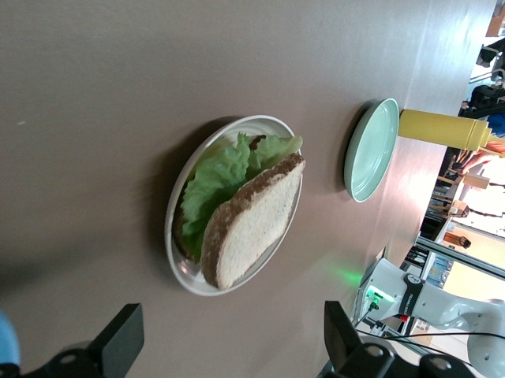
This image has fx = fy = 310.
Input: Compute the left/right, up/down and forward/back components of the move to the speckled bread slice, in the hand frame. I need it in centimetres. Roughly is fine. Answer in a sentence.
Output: To bring the fingertips to the speckled bread slice, the gripper must move 1cm right, 2cm up and 11cm forward.
